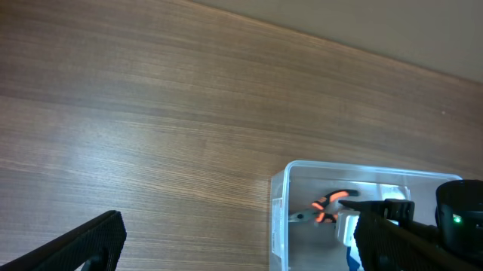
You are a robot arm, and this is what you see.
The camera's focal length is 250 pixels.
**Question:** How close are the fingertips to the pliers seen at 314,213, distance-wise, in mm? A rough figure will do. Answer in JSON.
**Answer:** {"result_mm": 367}

